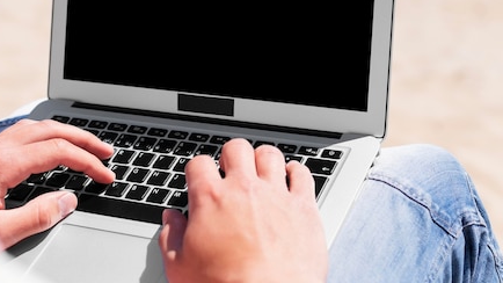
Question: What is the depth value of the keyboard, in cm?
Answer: 108.7

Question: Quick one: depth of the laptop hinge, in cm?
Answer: 118.5

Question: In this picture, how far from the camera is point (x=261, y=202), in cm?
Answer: 94.3

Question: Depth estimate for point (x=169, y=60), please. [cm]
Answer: 120.7

